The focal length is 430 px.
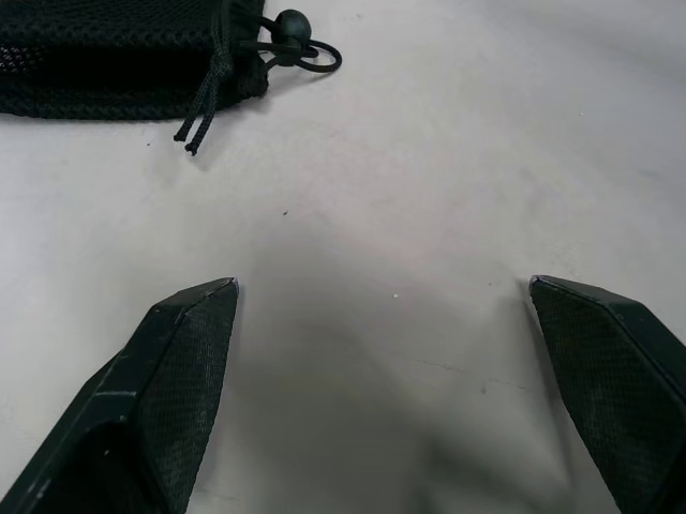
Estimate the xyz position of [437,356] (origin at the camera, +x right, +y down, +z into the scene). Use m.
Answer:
(0.021, 0.022, 0.097)

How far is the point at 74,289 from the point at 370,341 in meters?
0.073

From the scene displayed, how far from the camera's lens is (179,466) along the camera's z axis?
0.224 ft

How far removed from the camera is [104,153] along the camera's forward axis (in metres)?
0.125

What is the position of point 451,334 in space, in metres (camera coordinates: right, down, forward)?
(0.025, 0.018, 0.099)

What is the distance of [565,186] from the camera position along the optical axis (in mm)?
121

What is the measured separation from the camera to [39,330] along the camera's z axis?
96mm

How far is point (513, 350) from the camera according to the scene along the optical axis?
0.097 meters

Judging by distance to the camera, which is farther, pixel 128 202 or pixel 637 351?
pixel 128 202

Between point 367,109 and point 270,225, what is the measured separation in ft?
0.174

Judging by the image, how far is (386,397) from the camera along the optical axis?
0.092 m

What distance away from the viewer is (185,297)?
0.082 meters

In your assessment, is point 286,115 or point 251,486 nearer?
point 251,486

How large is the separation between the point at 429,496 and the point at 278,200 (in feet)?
0.265

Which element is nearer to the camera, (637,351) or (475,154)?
(637,351)

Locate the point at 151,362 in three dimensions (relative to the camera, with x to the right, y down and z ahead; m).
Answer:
(-0.029, 0.016, 0.063)

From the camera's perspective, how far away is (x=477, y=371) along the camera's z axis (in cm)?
9.5

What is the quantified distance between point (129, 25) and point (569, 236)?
136mm

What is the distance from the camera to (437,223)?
0.379 ft

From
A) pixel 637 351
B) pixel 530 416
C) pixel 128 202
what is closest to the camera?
pixel 637 351

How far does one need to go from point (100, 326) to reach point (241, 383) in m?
0.037

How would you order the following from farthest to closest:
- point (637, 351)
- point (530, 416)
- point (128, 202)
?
point (128, 202) > point (530, 416) > point (637, 351)

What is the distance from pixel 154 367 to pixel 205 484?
32 millimetres
